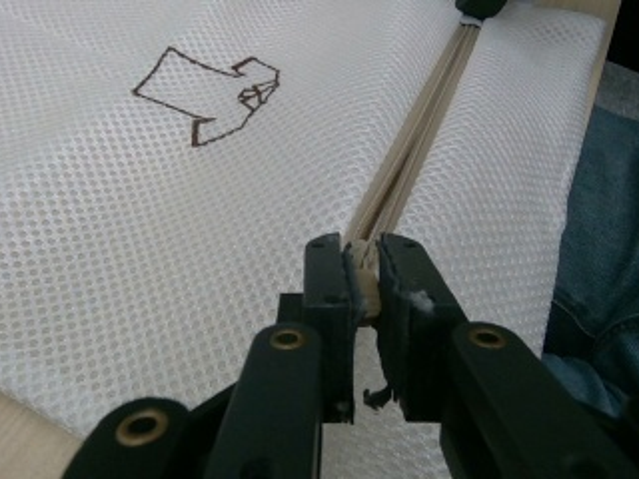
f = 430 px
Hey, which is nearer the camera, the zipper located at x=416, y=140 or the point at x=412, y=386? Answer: the point at x=412, y=386
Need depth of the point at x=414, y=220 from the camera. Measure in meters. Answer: 0.18 meters
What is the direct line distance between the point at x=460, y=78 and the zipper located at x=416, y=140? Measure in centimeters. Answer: 5 centimeters
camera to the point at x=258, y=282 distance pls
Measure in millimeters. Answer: 158 millimeters
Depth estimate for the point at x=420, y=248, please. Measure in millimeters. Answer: 100 millimeters
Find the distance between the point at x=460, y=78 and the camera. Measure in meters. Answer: 0.22 meters
